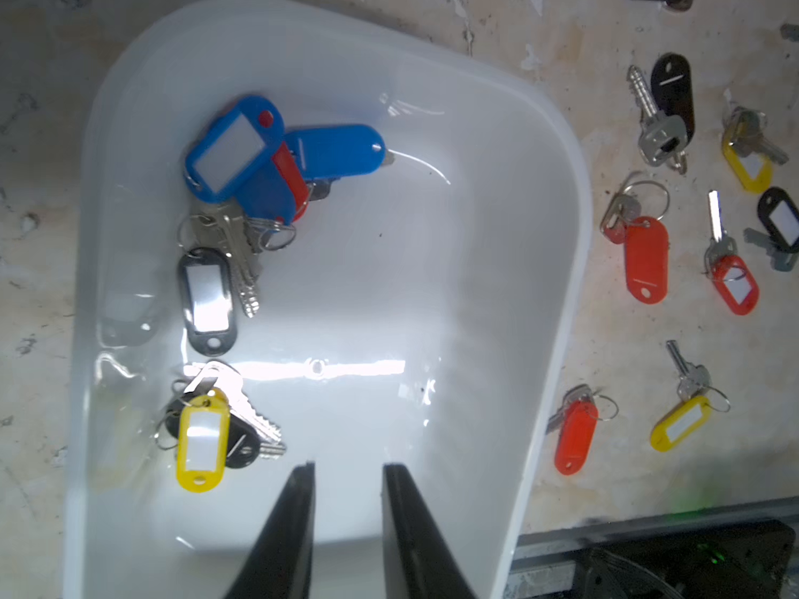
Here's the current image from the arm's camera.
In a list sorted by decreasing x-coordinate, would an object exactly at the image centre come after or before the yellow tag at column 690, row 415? After
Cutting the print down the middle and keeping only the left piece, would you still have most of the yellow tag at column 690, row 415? No
